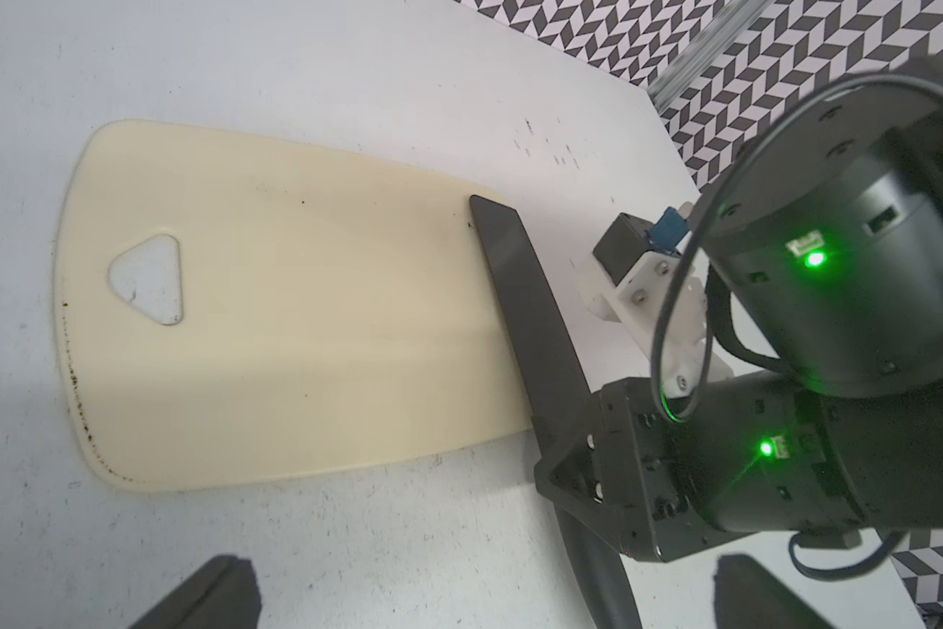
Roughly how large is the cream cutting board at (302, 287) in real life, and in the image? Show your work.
Real size ≈ 26.2 cm
Opposite edges: (56, 317), (486, 266)
Size in the image = √((486 - 56)² + (317 - 266)²) = 433 px
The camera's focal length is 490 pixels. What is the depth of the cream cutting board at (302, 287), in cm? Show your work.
Depth = focal length × real size / size in the image = 490 × 26.2 / 433 = 29.6 cm
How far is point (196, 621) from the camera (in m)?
0.078
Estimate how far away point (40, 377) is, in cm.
19.7
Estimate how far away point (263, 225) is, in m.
0.288
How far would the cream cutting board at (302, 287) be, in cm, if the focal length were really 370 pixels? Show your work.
Depth = focal length × real size / size in the image = 370 × 26.2 / 433 = 22.4 cm
